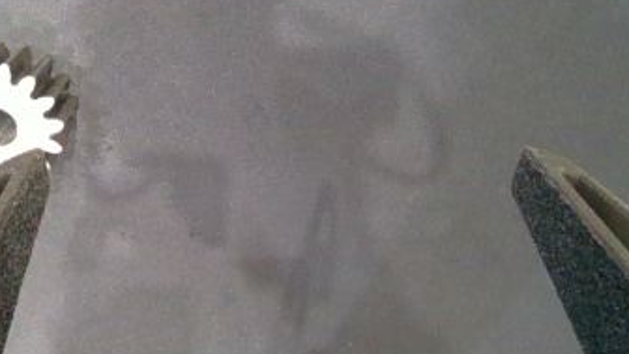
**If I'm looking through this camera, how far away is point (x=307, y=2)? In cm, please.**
24.7cm

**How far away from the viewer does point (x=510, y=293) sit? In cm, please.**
32.8cm

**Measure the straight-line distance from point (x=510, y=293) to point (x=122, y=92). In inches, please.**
8.6in

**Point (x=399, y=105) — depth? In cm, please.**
27.3cm

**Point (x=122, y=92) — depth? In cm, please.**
25.0cm

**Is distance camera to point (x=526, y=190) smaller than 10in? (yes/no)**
yes

